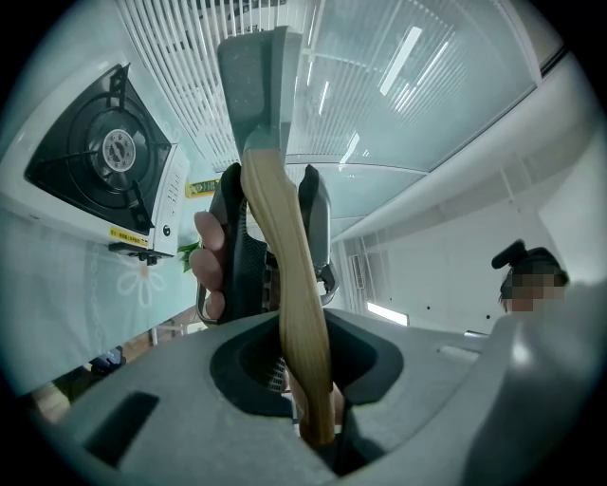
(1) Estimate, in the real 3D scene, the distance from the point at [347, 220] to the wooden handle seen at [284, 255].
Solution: From the point at [347, 220] to the wooden handle seen at [284, 255] it is 6.9 ft.
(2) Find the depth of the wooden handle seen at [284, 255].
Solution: The z-distance from the camera to the wooden handle seen at [284, 255] is 0.3 ft.
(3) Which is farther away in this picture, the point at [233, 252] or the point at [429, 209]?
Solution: Given the point at [233, 252] and the point at [429, 209], the farther one from the lens is the point at [429, 209].
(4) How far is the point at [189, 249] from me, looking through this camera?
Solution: The depth of the point at [189, 249] is 1.3 ft.
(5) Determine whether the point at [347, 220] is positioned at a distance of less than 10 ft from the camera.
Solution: yes
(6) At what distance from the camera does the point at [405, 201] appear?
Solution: The point at [405, 201] appears at a camera distance of 4.8 ft.
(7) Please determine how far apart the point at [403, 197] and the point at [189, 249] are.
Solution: The straight-line distance between the point at [403, 197] and the point at [189, 249] is 5.9 ft.
